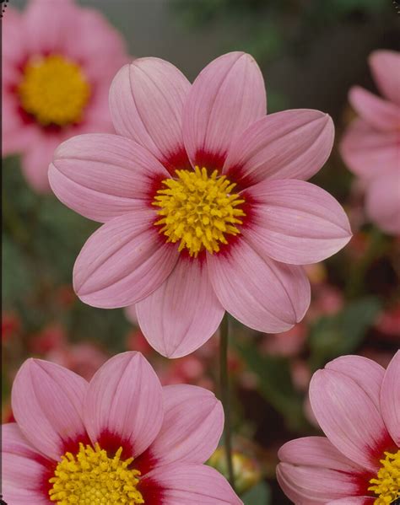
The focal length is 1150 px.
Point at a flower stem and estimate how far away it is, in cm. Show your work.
Pixel: (226, 394)
Edge pixels: (224, 315), (233, 487)
Apparent size = √((233 − 224)² + (487 − 315)²) = 172 px
Actual size ≈ 4.3 cm
Distance = focal length × actual size ÷ apparent size = 1150 × 4.3 ÷ 172 = 28.8 cm
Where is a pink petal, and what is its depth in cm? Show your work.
Pixel: (104, 175)
Edge pixels: (49, 172), (167, 177)
Apparent size = √((167 − 49)² + (177 − 172)²) = 118 px
Actual size ≈ 2.9 cm
Distance = focal length × actual size ÷ apparent size = 1150 × 2.9 ÷ 118 = 28.3 cm
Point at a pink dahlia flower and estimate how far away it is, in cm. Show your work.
Pixel: (201, 201)
Edge pixels: (165, 62), (244, 323)
Apparent size = √((244 − 165)² + (323 − 62)²) = 273 px
Actual size ≈ 6.7 cm
Distance = focal length × actual size ÷ apparent size = 1150 × 6.7 ÷ 273 = 28.2 cm
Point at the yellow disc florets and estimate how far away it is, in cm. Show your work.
Pixel: (94, 479)
Edge pixels: (51, 477), (138, 480)
Apparent size = √((138 − 51)² + (480 − 477)²) = 87 px
Actual size ≈ 2.1 cm
Distance = focal length × actual size ÷ apparent size = 1150 × 2.1 ÷ 87 = 27.8 cm
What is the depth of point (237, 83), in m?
0.277
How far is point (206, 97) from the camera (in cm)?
27.8
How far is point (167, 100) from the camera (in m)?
0.284
